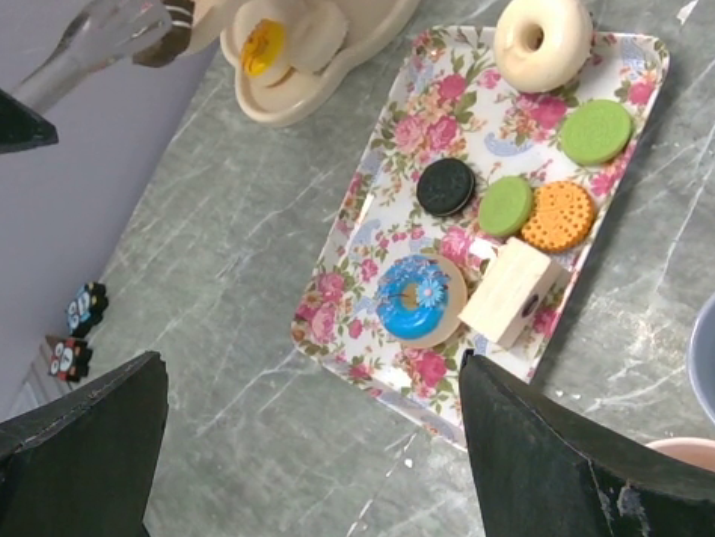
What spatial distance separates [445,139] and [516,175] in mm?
75

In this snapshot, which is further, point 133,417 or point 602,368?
point 602,368

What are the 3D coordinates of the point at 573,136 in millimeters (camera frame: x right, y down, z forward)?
(147, -89, 411)

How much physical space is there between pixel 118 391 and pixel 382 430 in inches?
14.18

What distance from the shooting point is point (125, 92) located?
0.733 m

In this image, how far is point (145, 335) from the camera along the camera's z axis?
67.5 cm

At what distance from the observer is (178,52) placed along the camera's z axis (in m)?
0.469

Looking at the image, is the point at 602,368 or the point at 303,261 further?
the point at 303,261

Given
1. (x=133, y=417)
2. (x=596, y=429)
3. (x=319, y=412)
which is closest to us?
(x=596, y=429)

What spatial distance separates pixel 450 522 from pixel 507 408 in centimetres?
33.0

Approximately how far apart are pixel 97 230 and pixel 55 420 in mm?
763

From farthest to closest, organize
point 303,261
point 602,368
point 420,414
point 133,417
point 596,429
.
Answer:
1. point 303,261
2. point 420,414
3. point 602,368
4. point 133,417
5. point 596,429

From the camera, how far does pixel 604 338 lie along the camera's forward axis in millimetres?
374

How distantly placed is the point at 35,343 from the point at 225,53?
480mm

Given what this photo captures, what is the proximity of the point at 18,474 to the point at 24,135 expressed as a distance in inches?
14.31

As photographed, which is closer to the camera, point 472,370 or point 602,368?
point 472,370

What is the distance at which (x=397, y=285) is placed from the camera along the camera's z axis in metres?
0.435

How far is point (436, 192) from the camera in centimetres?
46.0

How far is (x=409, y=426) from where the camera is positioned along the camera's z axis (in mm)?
439

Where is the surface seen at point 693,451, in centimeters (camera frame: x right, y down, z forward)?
(14.3, 7.8, 25.3)

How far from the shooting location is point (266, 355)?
21.56 inches

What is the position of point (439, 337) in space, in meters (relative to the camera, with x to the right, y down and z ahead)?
(0.058, 0.049, 0.419)

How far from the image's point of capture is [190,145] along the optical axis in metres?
0.719
